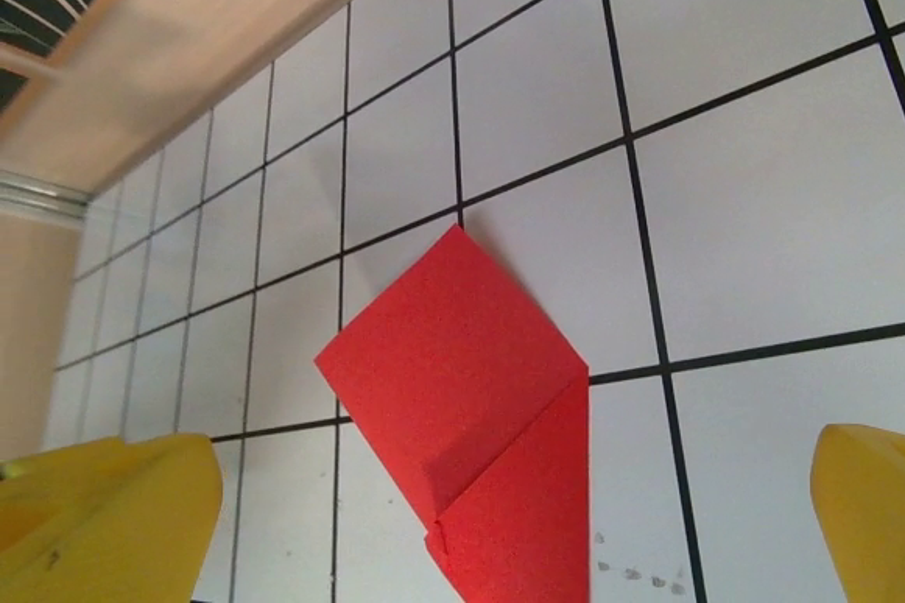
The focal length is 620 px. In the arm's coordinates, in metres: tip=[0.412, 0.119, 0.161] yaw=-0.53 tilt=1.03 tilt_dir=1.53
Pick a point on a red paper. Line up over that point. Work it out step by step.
Red paper: at (455, 376)
Spot straight below the gripper: (785, 473)
Gap right in the picture ≈ -0.136 m
Gap up in the picture ≈ 0.047 m
Picture right, in the arm's axes = (cos(yaw), sin(yaw)) = (cos(-0.53), sin(-0.53)) = (0.863, -0.506)
Picture up, in the arm's axes = (-sin(yaw), cos(yaw)) = (0.506, 0.863)
Move = gap right · picture right + gap up · picture up = -0.136 · (0.863, -0.506) + 0.047 · (0.506, 0.863) = (-0.094, 0.109) m
Target = tip + move = (0.412, 0.119) + (-0.094, 0.109) = (0.318, 0.228) m
Distance to move = √((-0.094)² + 0.109²) = 0.144 m
Lined up before moving (within 0.02 m)? 0.144 ≥ 0.02, so no
